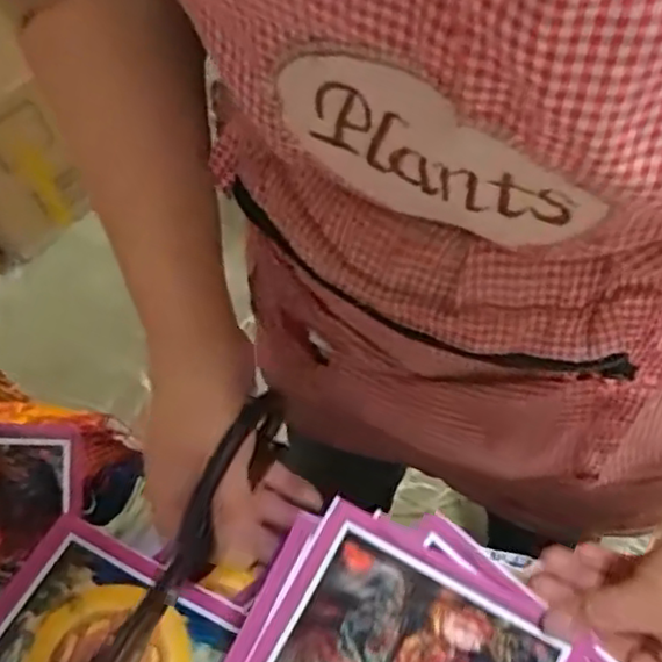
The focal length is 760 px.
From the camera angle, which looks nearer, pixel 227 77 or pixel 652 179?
pixel 652 179

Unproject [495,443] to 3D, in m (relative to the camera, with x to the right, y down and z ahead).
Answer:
(0.096, 0.066, 0.432)

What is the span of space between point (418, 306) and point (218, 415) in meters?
0.12

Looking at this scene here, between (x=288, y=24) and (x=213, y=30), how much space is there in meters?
0.04

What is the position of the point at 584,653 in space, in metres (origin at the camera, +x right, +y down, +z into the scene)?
(0.119, 0.150, 0.331)

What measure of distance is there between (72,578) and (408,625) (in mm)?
195

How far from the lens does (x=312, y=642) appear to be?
0.37 meters

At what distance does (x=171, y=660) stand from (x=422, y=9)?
34.9 cm

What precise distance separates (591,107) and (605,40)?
1.7 centimetres

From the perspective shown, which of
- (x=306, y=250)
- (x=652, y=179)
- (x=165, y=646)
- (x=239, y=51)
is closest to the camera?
(x=652, y=179)

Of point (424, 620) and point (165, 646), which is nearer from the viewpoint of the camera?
point (424, 620)

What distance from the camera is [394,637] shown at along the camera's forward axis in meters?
0.36

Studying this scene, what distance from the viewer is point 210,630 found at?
1.380ft

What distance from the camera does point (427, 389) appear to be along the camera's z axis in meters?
0.41

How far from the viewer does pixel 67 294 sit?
157.5 centimetres

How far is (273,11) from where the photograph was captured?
23.1cm

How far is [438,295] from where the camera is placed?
12.37 inches

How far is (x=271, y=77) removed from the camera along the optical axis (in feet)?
0.84

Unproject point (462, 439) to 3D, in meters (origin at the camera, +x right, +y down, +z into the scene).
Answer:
(0.079, 0.066, 0.443)

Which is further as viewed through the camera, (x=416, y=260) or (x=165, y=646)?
(x=165, y=646)

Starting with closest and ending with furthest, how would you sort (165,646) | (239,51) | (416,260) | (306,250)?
(239,51) → (416,260) → (306,250) → (165,646)

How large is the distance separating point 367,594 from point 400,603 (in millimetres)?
17

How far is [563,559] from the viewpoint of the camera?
0.35 meters
